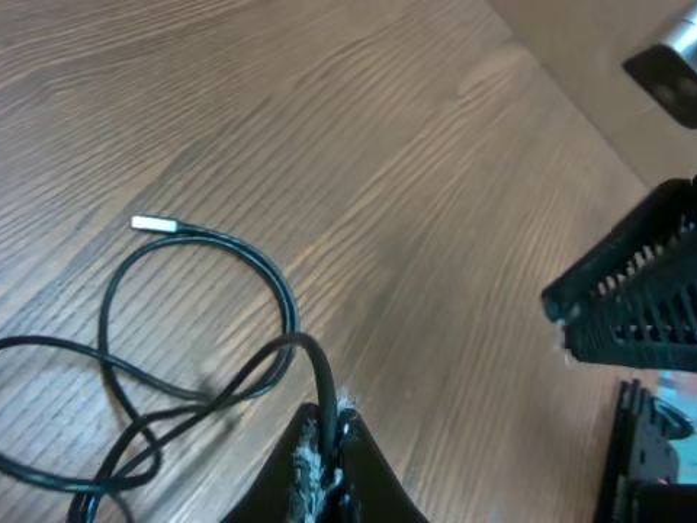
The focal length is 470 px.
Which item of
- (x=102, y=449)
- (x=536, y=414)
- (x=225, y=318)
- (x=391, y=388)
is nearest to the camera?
(x=102, y=449)

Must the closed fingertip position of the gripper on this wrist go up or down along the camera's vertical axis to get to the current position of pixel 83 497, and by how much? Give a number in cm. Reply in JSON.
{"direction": "down", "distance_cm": 9.2}

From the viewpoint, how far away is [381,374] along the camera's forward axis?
378 mm

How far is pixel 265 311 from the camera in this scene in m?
0.345

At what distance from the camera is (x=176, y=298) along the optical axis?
1.030 feet

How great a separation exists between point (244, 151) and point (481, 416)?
1.003 ft

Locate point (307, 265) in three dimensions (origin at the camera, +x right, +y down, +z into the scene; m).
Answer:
(-0.034, 0.003, 0.380)

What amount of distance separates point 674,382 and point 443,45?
0.902 m

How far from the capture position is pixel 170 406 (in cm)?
28.7

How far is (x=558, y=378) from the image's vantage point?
49.2 centimetres

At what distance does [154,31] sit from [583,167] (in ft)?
1.968

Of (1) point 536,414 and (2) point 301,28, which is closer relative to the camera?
(1) point 536,414

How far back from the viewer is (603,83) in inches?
29.24

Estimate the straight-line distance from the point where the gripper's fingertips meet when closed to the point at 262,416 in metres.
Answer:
0.237

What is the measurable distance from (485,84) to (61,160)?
0.534 metres

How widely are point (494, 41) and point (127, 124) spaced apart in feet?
1.881

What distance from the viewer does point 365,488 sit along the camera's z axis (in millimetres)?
62

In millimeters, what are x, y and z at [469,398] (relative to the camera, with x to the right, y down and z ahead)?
(106, 121, 418)

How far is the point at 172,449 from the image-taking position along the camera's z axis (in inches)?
10.97

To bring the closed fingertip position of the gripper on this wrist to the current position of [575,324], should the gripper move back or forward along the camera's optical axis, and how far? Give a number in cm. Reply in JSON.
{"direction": "forward", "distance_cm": 8.1}

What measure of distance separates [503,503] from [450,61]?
1.685ft

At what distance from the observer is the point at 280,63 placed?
0.451 m

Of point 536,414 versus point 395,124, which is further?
point 395,124

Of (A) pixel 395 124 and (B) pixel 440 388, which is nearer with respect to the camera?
(B) pixel 440 388

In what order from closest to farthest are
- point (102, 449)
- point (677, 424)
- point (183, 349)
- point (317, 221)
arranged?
point (102, 449) < point (183, 349) < point (317, 221) < point (677, 424)

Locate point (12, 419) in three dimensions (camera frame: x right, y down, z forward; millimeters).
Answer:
(-179, 84, 243)

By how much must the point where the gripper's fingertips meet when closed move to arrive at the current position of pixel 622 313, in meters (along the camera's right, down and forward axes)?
(0.100, -0.016, 0.073)
